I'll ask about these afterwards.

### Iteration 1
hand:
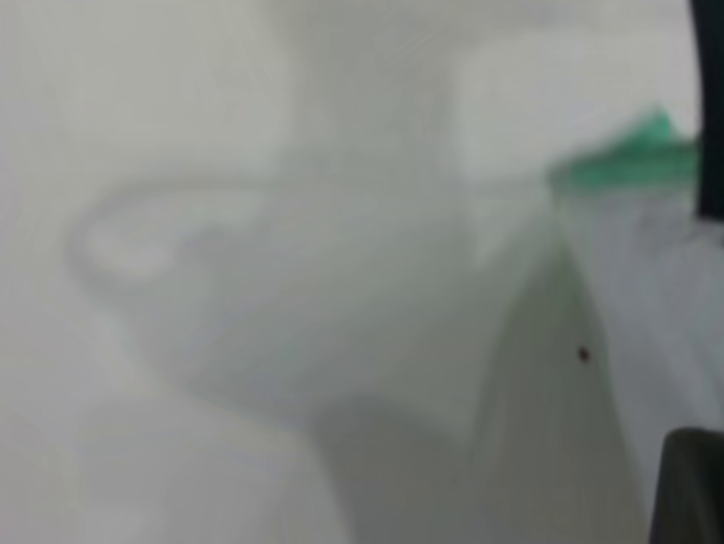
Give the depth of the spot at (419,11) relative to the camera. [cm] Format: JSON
{"result_cm": 33.0}
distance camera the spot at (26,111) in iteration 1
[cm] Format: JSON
{"result_cm": 28.4}
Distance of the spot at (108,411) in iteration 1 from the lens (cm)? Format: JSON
{"result_cm": 24.5}

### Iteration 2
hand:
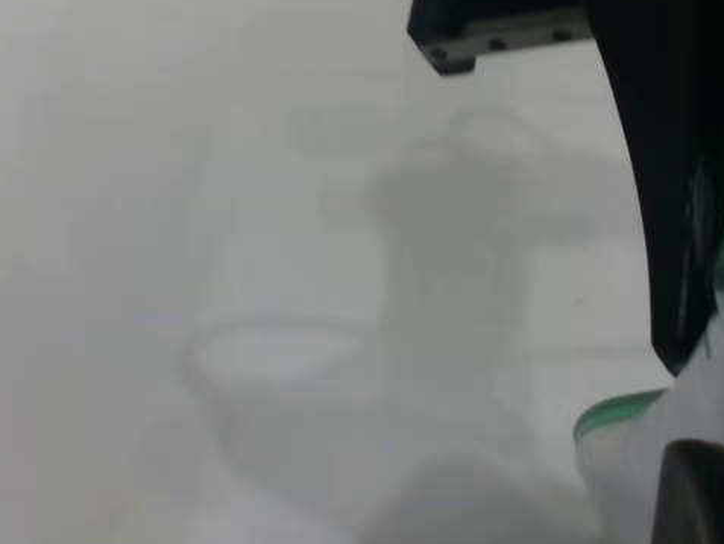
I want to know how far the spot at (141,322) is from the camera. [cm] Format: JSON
{"result_cm": 32.0}

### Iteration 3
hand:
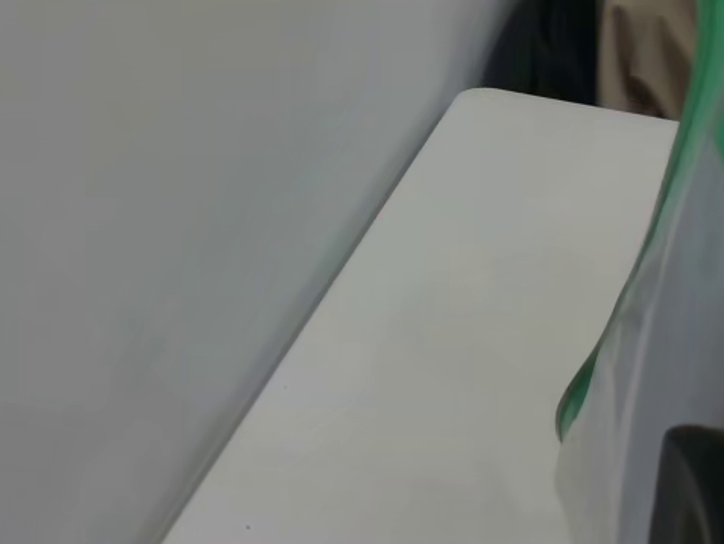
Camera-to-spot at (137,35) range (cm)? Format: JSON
{"result_cm": 32.2}
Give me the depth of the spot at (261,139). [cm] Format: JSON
{"result_cm": 42.6}
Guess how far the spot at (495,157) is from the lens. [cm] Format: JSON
{"result_cm": 61.7}
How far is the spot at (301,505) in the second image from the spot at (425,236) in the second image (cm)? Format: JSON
{"result_cm": 10.9}
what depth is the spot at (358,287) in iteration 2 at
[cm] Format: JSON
{"result_cm": 32.9}
